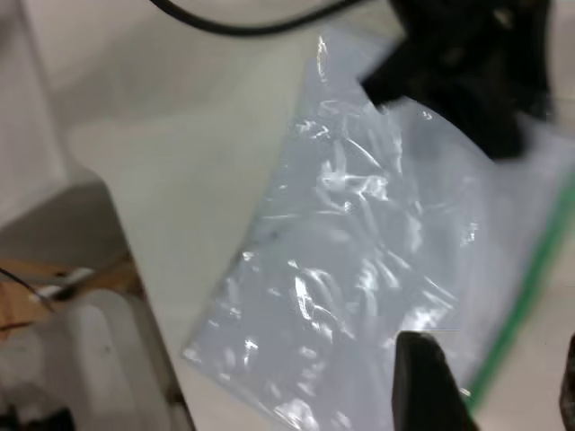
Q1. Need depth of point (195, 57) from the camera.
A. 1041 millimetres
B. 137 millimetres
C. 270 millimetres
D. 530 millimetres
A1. D. 530 millimetres

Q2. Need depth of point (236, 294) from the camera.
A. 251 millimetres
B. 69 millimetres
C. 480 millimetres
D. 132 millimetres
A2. C. 480 millimetres

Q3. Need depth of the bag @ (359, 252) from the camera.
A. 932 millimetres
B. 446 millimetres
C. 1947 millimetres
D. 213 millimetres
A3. B. 446 millimetres

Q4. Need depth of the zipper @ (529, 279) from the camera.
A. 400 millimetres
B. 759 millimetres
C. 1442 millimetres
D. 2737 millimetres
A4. A. 400 millimetres

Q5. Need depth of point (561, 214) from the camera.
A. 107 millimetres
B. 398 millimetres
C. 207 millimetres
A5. B. 398 millimetres

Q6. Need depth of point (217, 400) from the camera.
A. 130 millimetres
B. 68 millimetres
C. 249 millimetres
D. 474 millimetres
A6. D. 474 millimetres

